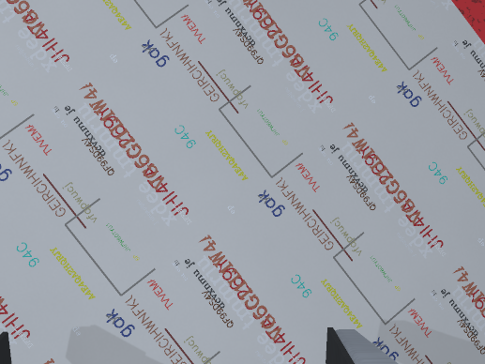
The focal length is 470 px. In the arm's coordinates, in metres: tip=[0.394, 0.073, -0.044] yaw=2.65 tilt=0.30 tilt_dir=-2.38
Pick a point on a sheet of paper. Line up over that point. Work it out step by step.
Sheet of paper: at (197, 220)
Where the gripper would land: (167, 330)
Gap right in the image ≈ 0.010 m
Gap up in the image ≈ 0.034 m
Image right, in the arm's axes = (cos(yaw), sin(yaw)) = (cos(2.65), sin(2.65)) = (-0.882, 0.472)
Image up, in the arm's axes = (-sin(yaw), cos(yaw)) = (-0.472, -0.882)
Move = gap right * image right + gap up * image up = 0.010 * (-0.882, 0.472) + 0.034 * (-0.472, -0.882) = (-0.025, -0.025) m
Goal = tip + move = (0.394, 0.073) + (-0.025, -0.025) = (0.369, 0.048) m
Distance to move = sqrt((-0.025)^2 + (-0.025)^2) = 0.035 m
Lined up before moving (within 0.02 m)? 0.035 >= 0.02, so no
